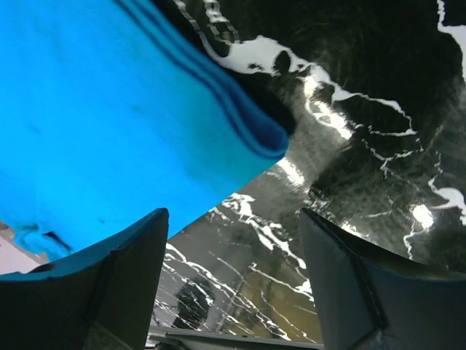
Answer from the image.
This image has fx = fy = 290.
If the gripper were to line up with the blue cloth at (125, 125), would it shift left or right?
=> Left
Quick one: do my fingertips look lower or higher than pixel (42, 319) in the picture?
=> Higher
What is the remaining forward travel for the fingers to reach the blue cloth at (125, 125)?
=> 5.5 centimetres
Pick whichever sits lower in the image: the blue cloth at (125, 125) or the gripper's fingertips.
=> The gripper's fingertips
